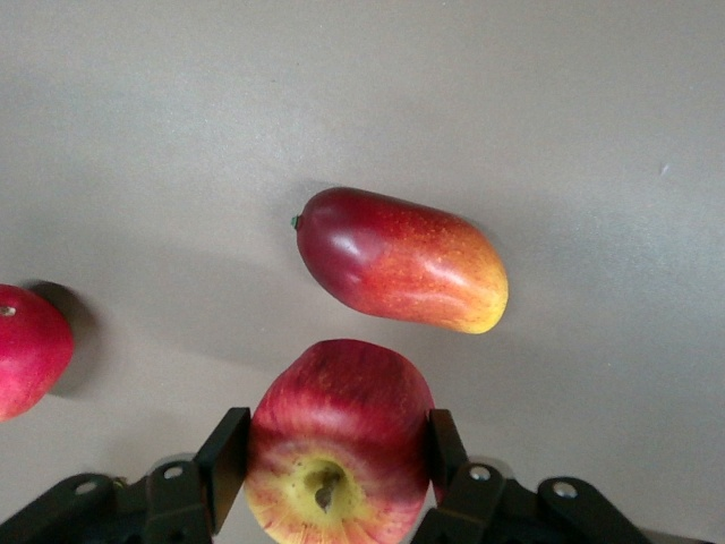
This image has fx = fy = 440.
Operator: Which has the larger depth value, the spot at <30, 42> or the apple near <340, 407>? Answer in a sentence.
Robot: That's the spot at <30, 42>.
Operator: I'd like the distance from the camera to the spot at <399, 77>. Give it in cm. Tell me briefly.
Robot: Approximately 25.0 centimetres.
Operator: Farther one, the spot at <324, 343> or the spot at <95, 449>? Answer in a sentence.
Robot: My answer is the spot at <95, 449>.
Operator: Find the distance between the spot at <593, 405> and the camera. Give it in cm. Tell me briefly.
Robot: Maybe 28.6 centimetres.
